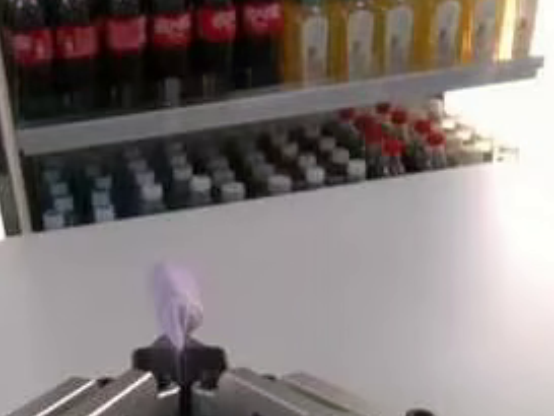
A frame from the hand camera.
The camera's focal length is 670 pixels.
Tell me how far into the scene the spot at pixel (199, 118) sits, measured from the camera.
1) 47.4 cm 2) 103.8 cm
2) 103.8 cm
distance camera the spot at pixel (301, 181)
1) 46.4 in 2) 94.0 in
1) 46.4 in
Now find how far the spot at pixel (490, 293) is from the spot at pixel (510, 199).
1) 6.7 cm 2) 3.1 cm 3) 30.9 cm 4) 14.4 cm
4) 14.4 cm
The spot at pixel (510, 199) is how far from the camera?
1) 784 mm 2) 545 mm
2) 545 mm
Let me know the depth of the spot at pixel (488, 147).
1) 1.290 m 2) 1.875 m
1) 1.290 m
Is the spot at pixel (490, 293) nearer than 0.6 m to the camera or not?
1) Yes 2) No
1) Yes
